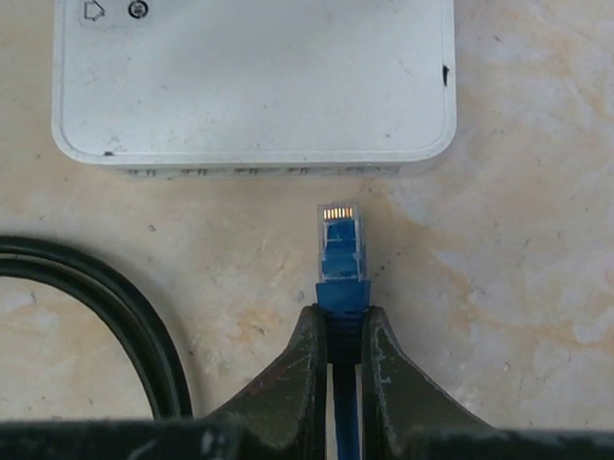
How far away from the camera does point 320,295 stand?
0.139 meters

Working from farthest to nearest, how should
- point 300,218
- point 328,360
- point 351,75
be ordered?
1. point 300,218
2. point 351,75
3. point 328,360

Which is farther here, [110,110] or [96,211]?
[96,211]

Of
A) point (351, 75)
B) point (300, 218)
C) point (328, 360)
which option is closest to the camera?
point (328, 360)

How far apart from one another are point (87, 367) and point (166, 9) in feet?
0.333

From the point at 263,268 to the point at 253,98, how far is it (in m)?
0.048

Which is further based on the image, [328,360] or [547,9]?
[547,9]

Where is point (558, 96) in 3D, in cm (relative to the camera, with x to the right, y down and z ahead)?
(7.6, -4.1, 15.2)

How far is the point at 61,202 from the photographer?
0.162m

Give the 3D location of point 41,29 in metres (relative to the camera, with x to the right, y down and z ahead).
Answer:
(-0.078, -0.060, 0.167)

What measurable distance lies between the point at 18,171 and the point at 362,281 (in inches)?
4.21

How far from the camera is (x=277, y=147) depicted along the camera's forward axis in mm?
135

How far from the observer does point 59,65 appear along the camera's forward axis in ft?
0.465

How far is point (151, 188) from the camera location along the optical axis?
0.525ft

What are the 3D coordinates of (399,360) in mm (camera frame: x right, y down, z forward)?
(18, 25, 100)

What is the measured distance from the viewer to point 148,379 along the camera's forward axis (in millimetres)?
152

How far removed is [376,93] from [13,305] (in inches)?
4.72

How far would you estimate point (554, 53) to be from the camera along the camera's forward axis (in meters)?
0.153

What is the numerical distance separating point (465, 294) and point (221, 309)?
0.234 feet

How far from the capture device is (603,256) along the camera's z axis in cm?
14.7

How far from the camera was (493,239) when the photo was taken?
15.0 cm

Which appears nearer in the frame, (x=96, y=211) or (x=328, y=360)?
(x=328, y=360)

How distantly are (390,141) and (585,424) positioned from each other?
3.94 inches
